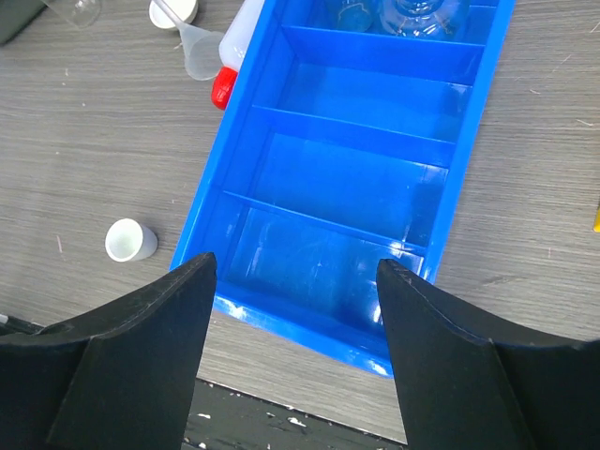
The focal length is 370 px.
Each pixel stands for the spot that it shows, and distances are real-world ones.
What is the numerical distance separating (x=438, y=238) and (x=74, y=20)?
0.579 meters

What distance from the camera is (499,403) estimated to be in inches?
2.37

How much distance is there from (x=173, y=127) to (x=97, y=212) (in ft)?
0.464

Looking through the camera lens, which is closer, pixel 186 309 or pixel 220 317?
pixel 186 309

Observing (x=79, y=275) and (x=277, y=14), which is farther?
(x=79, y=275)

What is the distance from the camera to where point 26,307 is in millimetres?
452

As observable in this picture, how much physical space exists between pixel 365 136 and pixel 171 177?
0.759 ft

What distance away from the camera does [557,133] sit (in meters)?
0.310

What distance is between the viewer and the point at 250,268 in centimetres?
36.8

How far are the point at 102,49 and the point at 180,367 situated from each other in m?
0.530

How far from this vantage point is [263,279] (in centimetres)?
36.2

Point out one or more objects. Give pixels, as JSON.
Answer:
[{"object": "clear funnel", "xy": [193, 42]}]

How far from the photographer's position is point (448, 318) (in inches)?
3.37

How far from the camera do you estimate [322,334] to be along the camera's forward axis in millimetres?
260

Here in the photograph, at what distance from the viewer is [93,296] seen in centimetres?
42.5

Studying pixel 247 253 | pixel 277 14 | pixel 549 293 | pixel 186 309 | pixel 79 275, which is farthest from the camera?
pixel 79 275

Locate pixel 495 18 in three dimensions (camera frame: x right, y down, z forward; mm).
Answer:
(138, -147, 258)

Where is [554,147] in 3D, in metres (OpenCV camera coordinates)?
(0.215, -0.066, 0.309)
